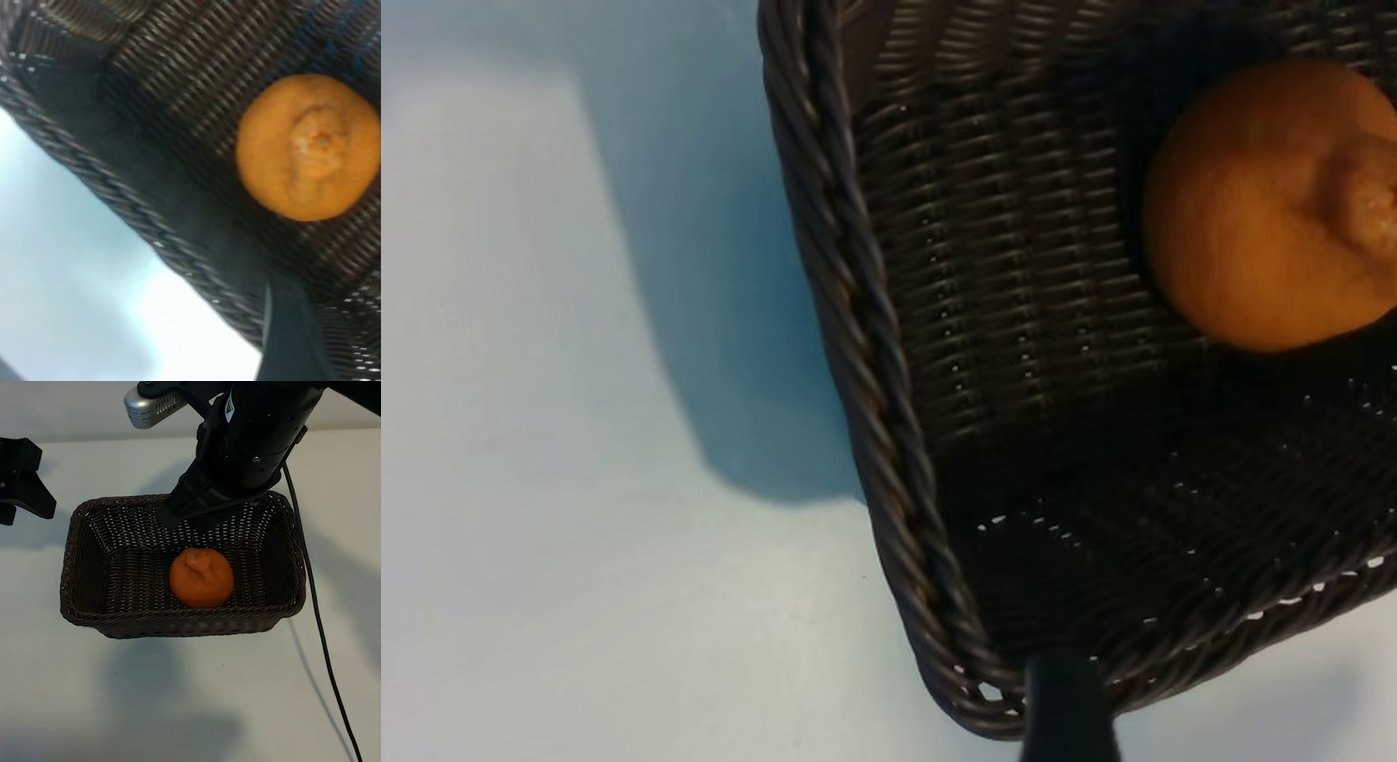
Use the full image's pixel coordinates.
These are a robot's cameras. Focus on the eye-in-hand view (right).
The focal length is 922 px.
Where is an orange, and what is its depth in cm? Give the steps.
Position in the image: (1293, 204)
Edge pixels: (1207, 93), (1363, 326)
Apparent span = sqrt((1363 - 1207)^2 + (326 - 93)^2) = 280 px
Actual span ≈ 8.9 cm
Distance = focal length * actual span / apparent span = 922 * 8.9 / 280 = 29.3 cm
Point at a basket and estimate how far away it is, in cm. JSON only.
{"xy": [861, 358], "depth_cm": 21.0}
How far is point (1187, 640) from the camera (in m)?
0.251
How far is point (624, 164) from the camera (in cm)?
27.3
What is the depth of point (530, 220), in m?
0.266
